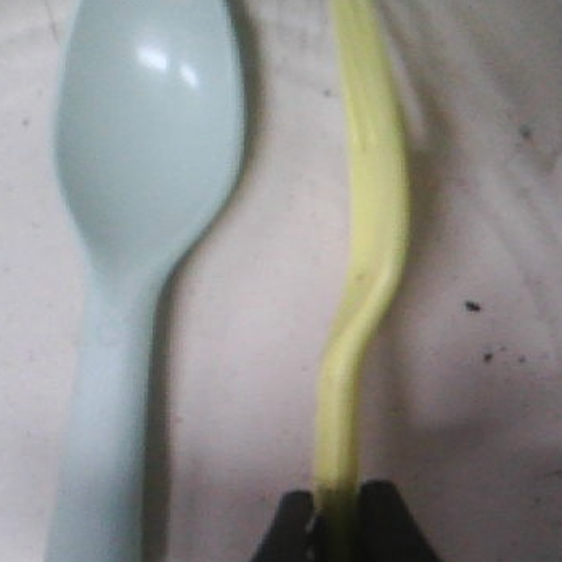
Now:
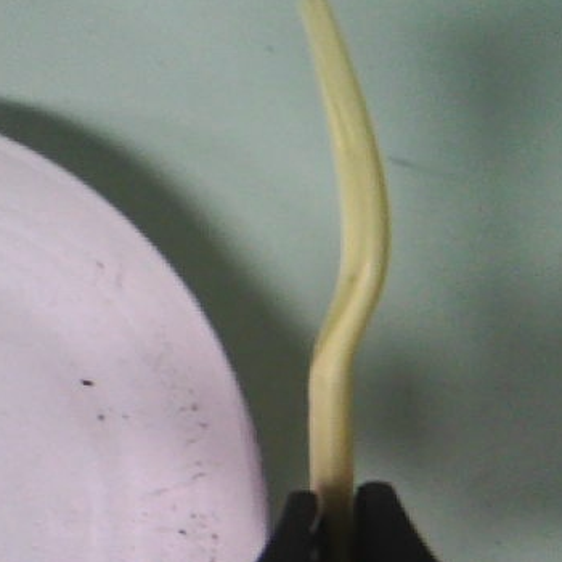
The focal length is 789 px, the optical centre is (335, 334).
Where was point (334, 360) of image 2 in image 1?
moved
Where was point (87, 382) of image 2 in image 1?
[474, 307]
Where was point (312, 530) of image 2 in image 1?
on the gripper
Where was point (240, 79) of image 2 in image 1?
out of view
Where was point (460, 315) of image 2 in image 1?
out of view
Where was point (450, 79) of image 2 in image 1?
out of view
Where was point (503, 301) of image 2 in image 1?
out of view
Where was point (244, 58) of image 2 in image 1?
out of view
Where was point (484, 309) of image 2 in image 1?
out of view
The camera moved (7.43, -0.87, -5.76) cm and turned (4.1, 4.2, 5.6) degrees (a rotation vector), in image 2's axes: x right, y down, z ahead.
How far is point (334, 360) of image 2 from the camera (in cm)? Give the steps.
Same point in image 1: it moved, so can't triangulate
Estimated depth ≈ 13.3 cm
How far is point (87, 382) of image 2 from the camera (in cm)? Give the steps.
Same point in image 1: (474, 307)
Lens distortion: small
With the camera's turn undone = (474, 307) rotated by (-4.1, -4.2, -5.6) degrees = (415, 353)
Shift in x = 415 - 87 = 328 px
Pixels from centre = 415 - 335 = 80 px
Depth = (focal length * move right - pixels from centre * move ahead) / shift = (789 * 7.43 - 80 * (-5.76)) / 328 = (5862.27 - (-460.8)) / 328 = 6323.07 / 328 = 19.3 cm
